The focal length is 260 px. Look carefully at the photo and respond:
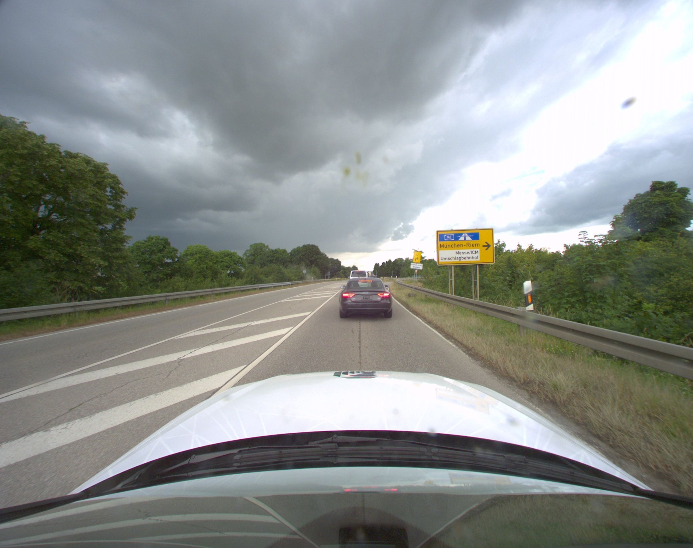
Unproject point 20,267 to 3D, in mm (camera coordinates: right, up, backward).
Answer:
(-13528, 192, -10593)

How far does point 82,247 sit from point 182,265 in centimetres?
3816

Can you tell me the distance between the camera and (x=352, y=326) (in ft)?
25.0

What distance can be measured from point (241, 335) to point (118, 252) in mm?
12216

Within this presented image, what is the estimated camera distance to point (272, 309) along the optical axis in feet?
38.3

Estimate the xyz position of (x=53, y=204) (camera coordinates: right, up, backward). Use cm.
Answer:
(-1625, 364, -1413)

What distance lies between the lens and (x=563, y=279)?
6.48 m

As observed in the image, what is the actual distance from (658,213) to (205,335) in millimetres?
24488

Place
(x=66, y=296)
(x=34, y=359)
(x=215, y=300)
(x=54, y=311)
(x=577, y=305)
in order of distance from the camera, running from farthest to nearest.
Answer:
(x=215, y=300), (x=66, y=296), (x=54, y=311), (x=577, y=305), (x=34, y=359)

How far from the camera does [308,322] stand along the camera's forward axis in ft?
27.1

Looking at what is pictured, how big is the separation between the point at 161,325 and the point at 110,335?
1.44m

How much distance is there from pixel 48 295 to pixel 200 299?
652cm

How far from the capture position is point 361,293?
8.10m

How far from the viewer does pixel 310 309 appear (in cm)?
1146

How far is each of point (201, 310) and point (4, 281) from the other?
5.69m

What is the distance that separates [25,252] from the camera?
35.6ft

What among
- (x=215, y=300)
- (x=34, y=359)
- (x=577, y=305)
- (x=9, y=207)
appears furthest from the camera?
(x=215, y=300)

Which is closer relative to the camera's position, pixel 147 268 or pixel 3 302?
pixel 3 302

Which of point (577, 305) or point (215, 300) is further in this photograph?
point (215, 300)

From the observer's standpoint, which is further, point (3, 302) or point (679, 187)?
point (679, 187)

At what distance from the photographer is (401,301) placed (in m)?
13.8

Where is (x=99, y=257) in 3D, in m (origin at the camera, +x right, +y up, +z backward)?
(-12.78, 0.75, -13.18)

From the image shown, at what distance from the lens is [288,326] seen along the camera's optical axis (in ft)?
25.7
